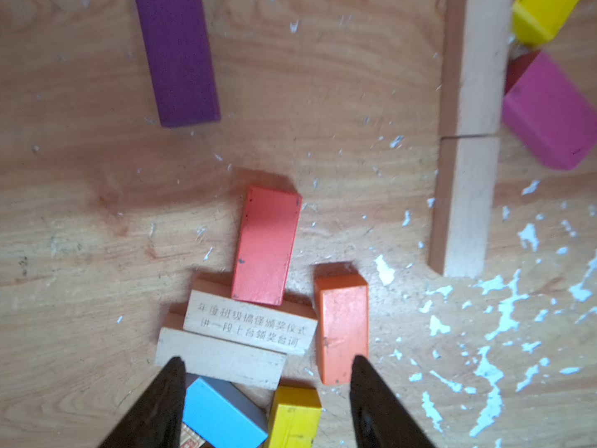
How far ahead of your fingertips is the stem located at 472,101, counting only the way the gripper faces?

0.093 metres ahead.

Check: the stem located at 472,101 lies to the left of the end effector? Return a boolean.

false

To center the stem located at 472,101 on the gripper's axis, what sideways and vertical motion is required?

It's 0.108 metres right and 0.071 metres up.

